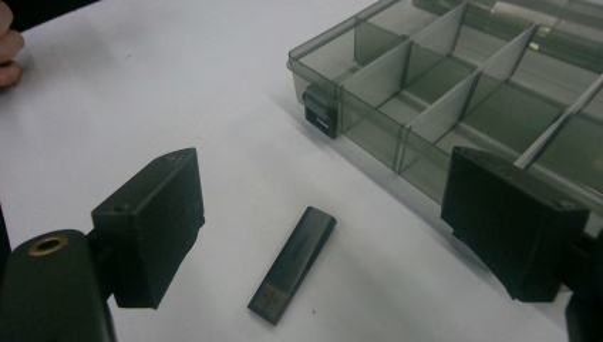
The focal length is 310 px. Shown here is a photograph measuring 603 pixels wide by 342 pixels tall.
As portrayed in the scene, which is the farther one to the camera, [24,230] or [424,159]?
[24,230]

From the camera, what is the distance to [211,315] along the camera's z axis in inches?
5.88

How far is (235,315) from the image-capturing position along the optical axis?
5.83 inches

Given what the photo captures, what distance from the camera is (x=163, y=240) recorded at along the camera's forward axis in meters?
0.074

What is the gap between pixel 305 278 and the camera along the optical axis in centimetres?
15.5

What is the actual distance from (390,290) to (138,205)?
122 millimetres

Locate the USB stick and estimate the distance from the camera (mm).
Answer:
(293, 263), 153 mm

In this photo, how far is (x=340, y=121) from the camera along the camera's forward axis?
19.4cm

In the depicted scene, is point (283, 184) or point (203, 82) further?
point (203, 82)

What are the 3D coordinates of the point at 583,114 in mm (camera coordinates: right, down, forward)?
(137, -27, 149)

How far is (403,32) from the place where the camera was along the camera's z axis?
0.861 feet

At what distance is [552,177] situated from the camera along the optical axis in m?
0.173

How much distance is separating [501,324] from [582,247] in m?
0.088

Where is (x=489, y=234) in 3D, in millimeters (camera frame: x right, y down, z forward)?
(50, 17, 82)

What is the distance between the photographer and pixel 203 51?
29.2 cm

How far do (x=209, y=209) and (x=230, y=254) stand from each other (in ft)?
0.110

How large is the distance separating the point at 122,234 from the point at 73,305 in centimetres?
1.8

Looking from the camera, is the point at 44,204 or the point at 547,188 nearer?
the point at 547,188
